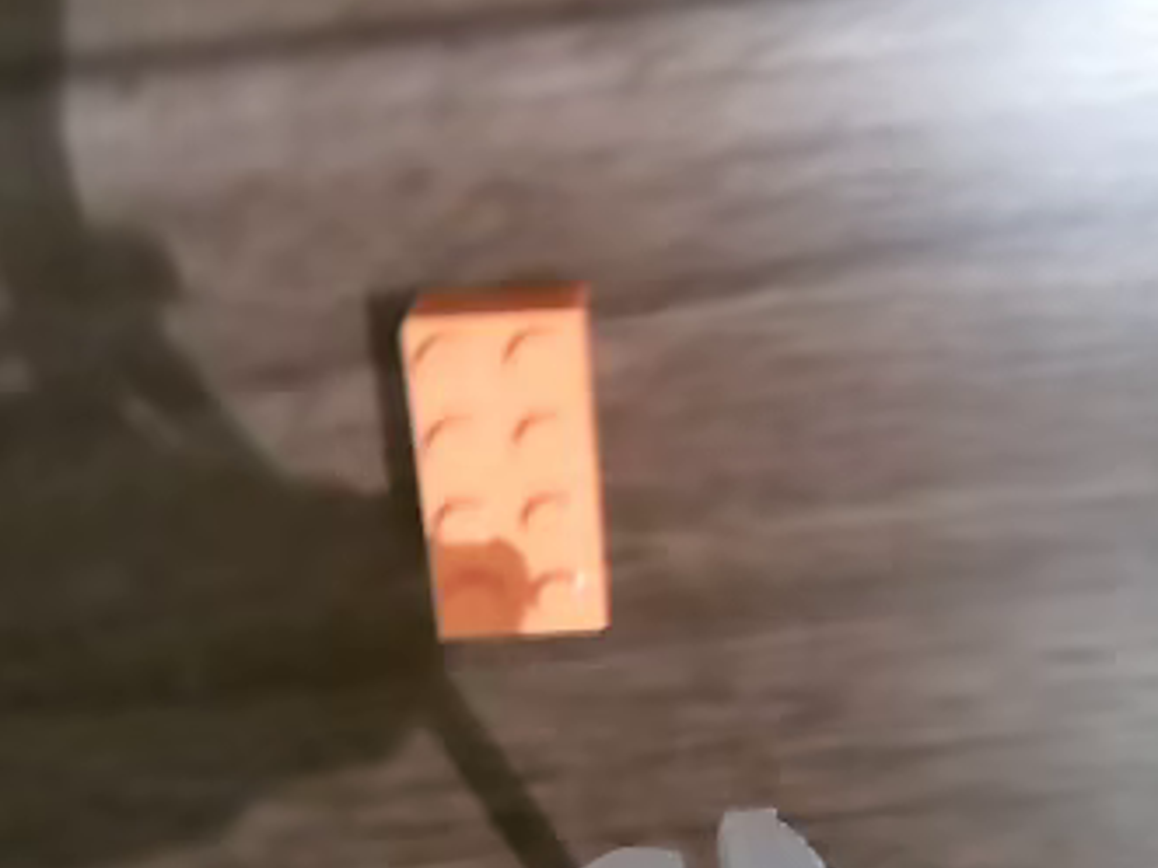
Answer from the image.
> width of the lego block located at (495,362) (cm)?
Around 1.6 centimeters across.
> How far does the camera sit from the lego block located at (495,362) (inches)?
4.2 inches from the camera.
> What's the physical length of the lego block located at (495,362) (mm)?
Probably 32 millimeters.
